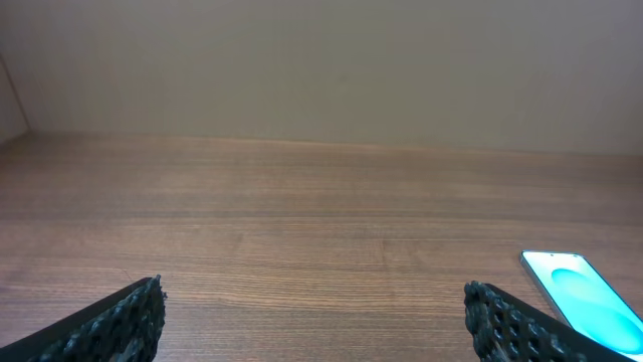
Operator: I need the distance from the fingertips to the phone. (Unit: centimetres)
Robot: 34.7
